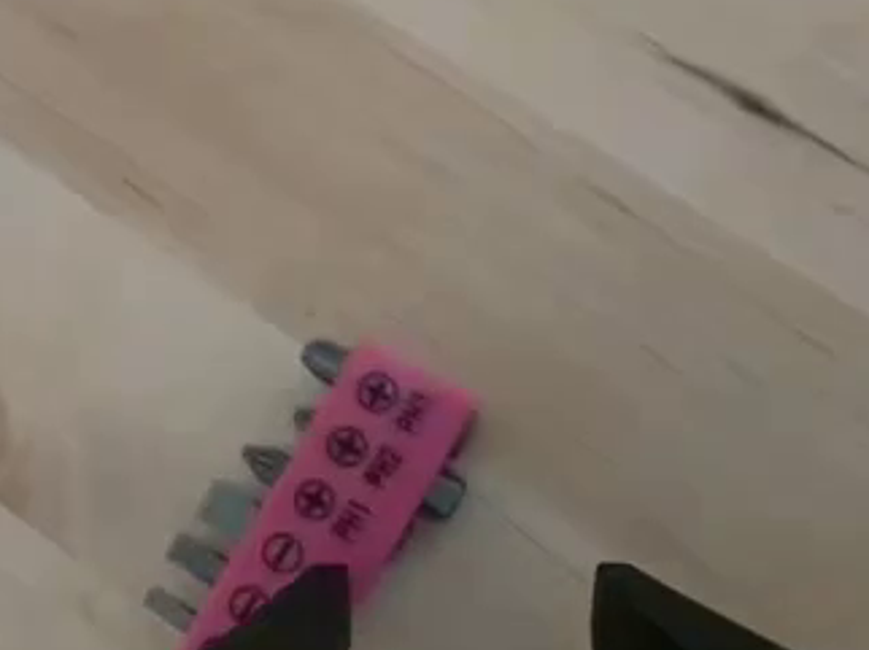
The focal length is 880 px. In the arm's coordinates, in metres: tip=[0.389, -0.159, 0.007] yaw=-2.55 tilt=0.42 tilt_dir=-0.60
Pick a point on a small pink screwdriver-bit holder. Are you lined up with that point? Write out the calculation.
Small pink screwdriver-bit holder: at (395, 414)
Where the gripper would land: (474, 586)
Error right in the picture ≈ -0.010 m
Error up in the picture ≈ 0.023 m
Picture right, in the arm's axes = (cos(yaw), sin(yaw)) = (cos(-2.55), sin(-2.55)) = (-0.830, -0.558)
Picture up, in the arm's axes = (-sin(yaw), cos(yaw)) = (0.558, -0.830)
Move = error right × picture right + error up × picture up = -0.010 × (-0.830, -0.558) + 0.023 × (0.558, -0.830) = (0.021, -0.014) m
New position = tip + move = (0.389, -0.159) + (0.021, -0.014) = (0.410, -0.173) m
Length of the move = √(0.021² + (-0.014)²) = 0.025 m
Lined up (within 0.02 m)? 0.025 ≥ 0.02, so no
